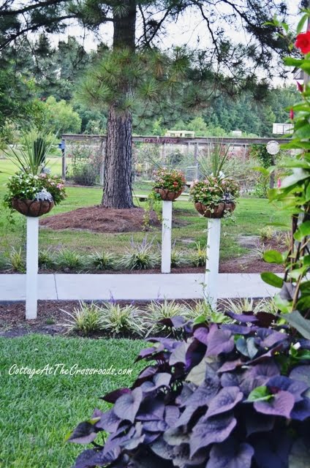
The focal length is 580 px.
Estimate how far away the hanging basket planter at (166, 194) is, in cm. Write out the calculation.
Edge pixels: (154, 191), (182, 192)
Physical size ≈ 31.7 cm
Size in the image = √((182 - 154)² + (192 - 191)²) = 28 px
Distance from the camera = focal length × physical size / size in the image = 580 × 31.7 / 28 = 656.6 cm
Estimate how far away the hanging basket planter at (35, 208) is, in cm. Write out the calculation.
Edge pixels: (11, 204), (54, 205)
Physical size ≈ 35.6 cm
Size in the image = √((54 - 11)² + (205 - 204)²) = 43 px
Distance from the camera = focal length × physical size / size in the image = 580 × 35.6 / 43 = 480.2 cm
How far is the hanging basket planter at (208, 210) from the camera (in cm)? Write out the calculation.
Edge pixels: (194, 206), (225, 207)
Physical size ≈ 27.6 cm
Size in the image = √((225 - 194)² + (207 - 206)²) = 31 px
Distance from the camera = focal length × physical size / size in the image = 580 × 27.6 / 31 = 516.4 cm
